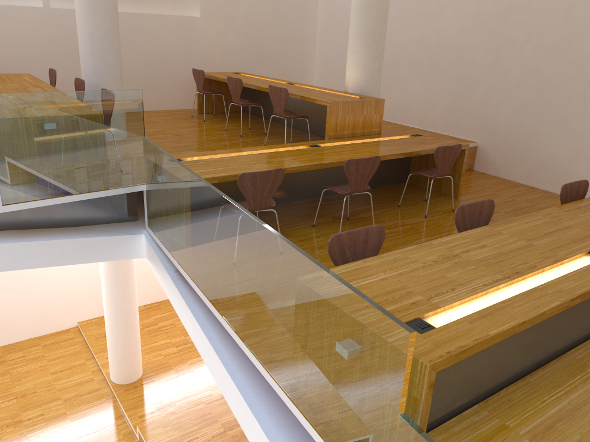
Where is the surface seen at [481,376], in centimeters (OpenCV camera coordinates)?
(73, 61, 200)

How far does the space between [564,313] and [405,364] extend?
1.05 metres

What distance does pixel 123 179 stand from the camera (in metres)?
4.13

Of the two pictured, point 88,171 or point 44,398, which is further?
point 44,398

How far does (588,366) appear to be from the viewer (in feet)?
7.52

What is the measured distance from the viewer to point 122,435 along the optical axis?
6.12 metres

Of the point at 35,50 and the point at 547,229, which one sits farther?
the point at 35,50

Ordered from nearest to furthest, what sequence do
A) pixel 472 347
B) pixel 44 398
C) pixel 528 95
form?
1. pixel 472 347
2. pixel 528 95
3. pixel 44 398

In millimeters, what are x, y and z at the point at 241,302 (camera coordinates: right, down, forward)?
(-291, 445, 2786)

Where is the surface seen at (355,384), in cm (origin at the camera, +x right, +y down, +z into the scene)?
(23, 62, 192)

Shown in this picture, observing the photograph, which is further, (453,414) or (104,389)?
(104,389)

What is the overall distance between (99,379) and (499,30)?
273 inches

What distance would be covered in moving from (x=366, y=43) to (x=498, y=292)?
4182 millimetres

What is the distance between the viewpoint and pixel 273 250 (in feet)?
7.75

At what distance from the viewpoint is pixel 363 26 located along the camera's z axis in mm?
5716

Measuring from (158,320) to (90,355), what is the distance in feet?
3.91

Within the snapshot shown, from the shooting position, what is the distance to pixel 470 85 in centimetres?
668

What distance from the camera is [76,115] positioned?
3.75 meters

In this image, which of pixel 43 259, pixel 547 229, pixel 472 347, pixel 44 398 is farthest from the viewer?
pixel 44 398

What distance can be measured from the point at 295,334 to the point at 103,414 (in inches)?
203

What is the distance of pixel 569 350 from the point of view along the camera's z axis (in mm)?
2443

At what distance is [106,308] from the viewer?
256 inches

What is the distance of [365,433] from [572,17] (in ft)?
17.8
